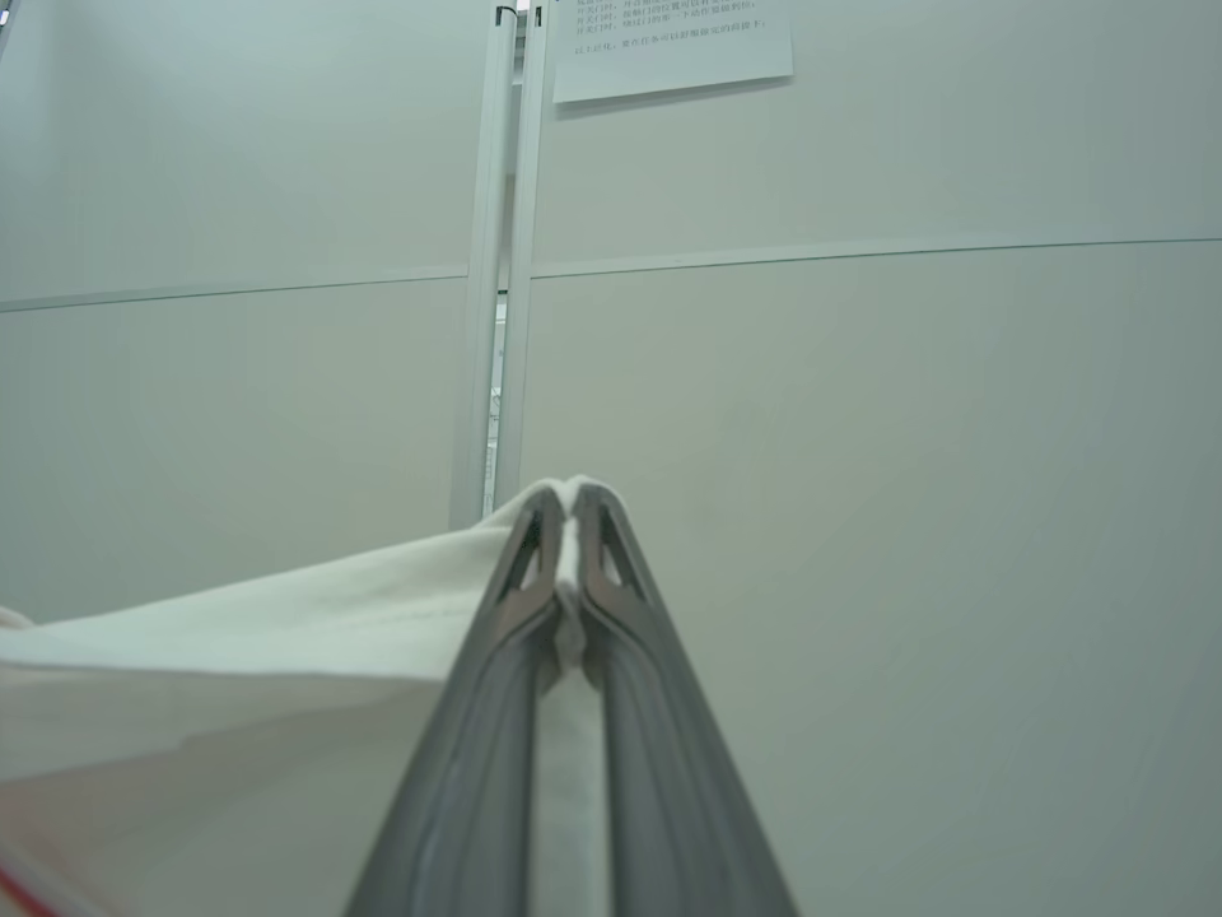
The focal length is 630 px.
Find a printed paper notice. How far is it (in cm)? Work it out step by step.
Position in the image: (671, 45)
Edge pixels: (554, 52), (792, 52)
Size in pixels = 792 - 554 = 238 px
True size ≈ 24.6 cm
Depth = focal length * true size / size in pixels = 630 * 24.6 / 238 = 65.1 cm
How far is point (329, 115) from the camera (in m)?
0.75
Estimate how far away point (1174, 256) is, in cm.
49.4
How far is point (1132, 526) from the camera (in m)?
0.48
